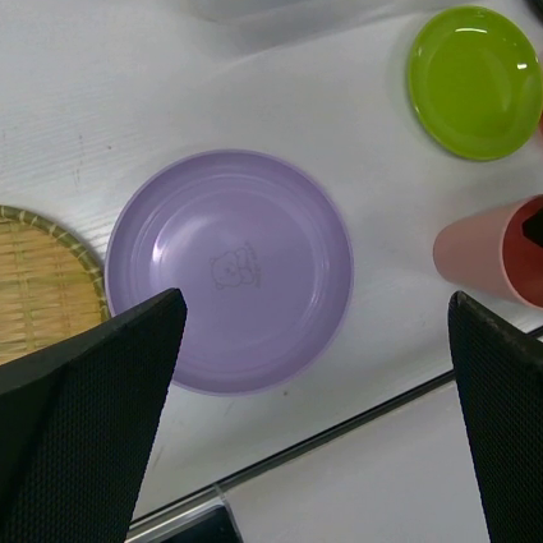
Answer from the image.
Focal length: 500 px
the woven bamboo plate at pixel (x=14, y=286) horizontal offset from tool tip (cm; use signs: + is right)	-23.4
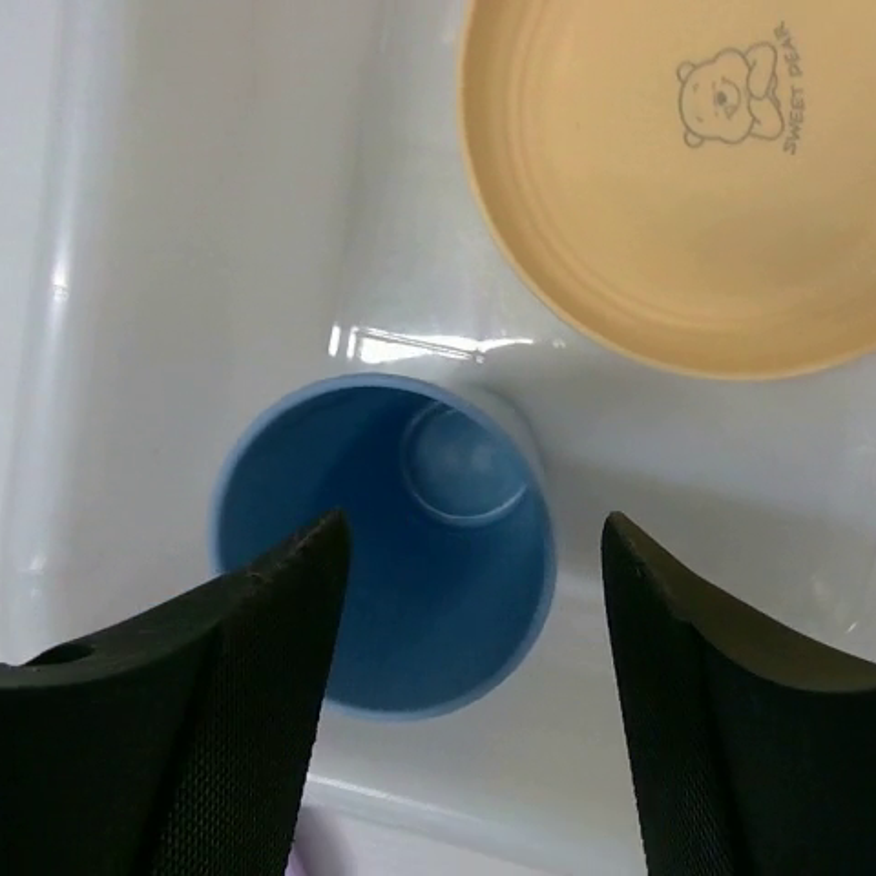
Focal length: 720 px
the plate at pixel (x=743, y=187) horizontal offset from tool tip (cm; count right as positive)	9.6
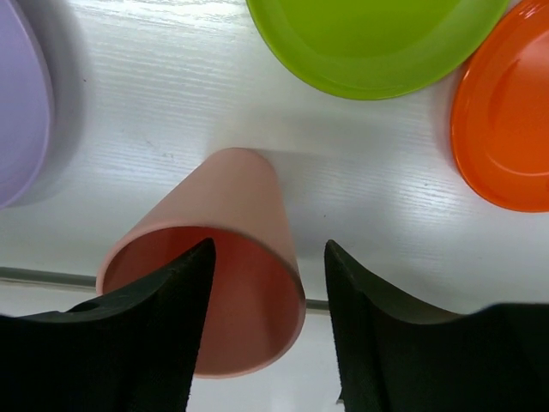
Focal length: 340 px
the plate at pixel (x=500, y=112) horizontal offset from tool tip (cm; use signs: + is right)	15.1
